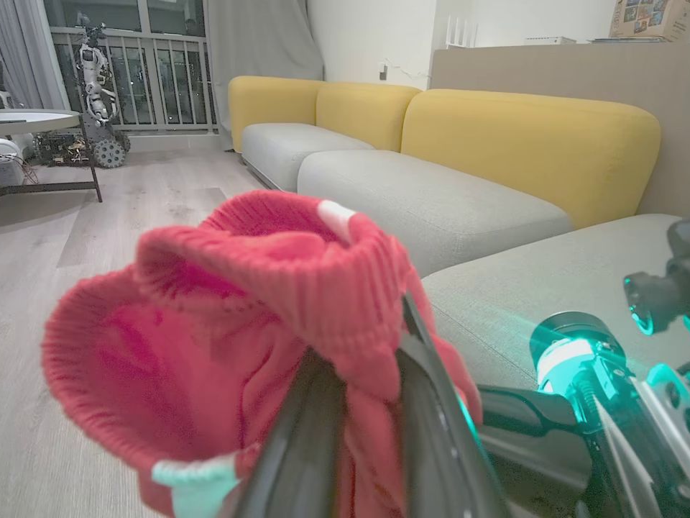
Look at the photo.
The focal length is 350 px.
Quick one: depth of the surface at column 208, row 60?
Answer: It's about 343.6 centimeters away.
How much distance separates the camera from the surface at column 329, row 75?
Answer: The surface at column 329, row 75 sits about 337.8 centimeters away.
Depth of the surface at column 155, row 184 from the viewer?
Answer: About 241.6 centimeters.
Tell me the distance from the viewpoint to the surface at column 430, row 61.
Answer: I'd say 211.4 centimeters.
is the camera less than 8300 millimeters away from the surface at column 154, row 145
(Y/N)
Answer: Y
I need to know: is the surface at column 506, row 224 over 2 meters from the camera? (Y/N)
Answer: N
